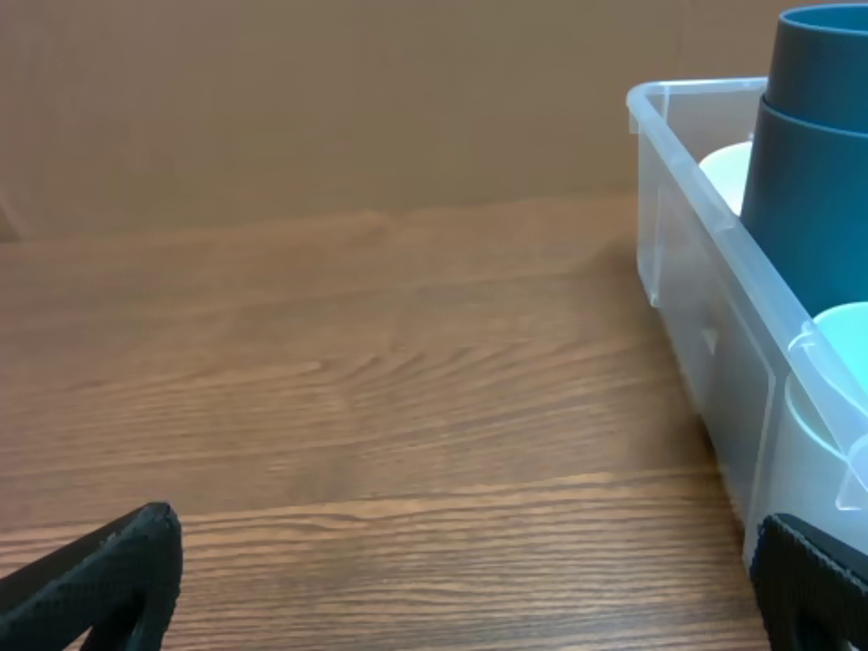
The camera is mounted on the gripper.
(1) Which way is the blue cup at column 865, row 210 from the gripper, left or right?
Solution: right
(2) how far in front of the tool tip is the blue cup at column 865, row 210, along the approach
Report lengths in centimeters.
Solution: 13.5 centimeters
